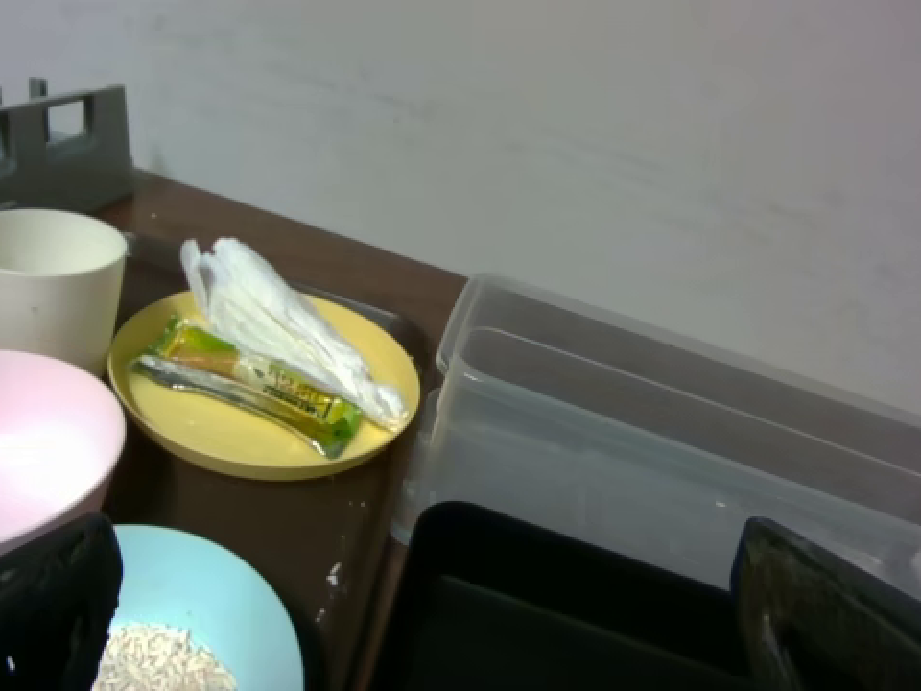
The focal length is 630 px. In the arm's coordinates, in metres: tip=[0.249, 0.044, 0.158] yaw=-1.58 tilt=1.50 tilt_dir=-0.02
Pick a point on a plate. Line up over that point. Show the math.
Plate: at (221, 428)
Spot straight below the gripper: below the image
Error right in the image ≈ -0.084 m
Error up in the image ≈ 0.217 m
Image right, in the arm's axes = (cos(yaw), sin(yaw)) = (cos(-1.58), sin(-1.58)) = (-0.009, -1.000)
Image up, in the arm's axes = (-sin(yaw), cos(yaw)) = (1.000, -0.009)
Move = error right × image right + error up × image up = -0.084 × (-0.009, -1.000) + 0.217 × (1.000, -0.009) = (0.218, 0.082) m
Goal = tip + move = (0.249, 0.044) + (0.218, 0.082) = (0.467, 0.126) m
Distance to move = √(0.218² + 0.082²) = 0.233 m
Lined up already (within 0.02 m)? 0.233 ≥ 0.02, so no
